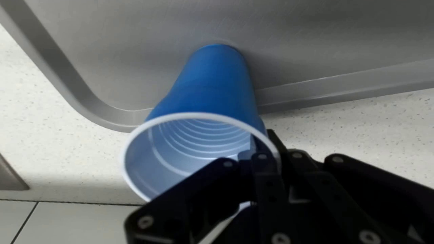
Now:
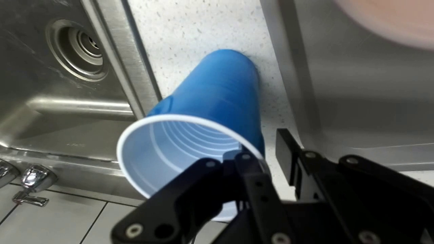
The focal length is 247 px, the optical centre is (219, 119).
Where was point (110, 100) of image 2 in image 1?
out of view
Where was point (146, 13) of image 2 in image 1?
out of view
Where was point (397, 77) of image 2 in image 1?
[124, 38]
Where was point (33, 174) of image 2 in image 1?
out of view
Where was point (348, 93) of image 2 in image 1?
[93, 53]
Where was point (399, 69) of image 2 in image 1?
[121, 30]
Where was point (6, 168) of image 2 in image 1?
out of view
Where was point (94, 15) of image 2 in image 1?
out of view
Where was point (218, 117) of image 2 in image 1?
moved
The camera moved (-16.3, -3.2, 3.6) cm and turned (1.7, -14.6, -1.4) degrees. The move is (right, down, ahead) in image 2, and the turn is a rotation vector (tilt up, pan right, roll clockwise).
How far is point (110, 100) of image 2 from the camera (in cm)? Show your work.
Same point in image 1: out of view, so can't triangulate
Estimated depth ~ 46.9 cm
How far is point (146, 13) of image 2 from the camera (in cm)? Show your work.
Same point in image 1: out of view, so can't triangulate
Estimated depth ~ 21.3 cm
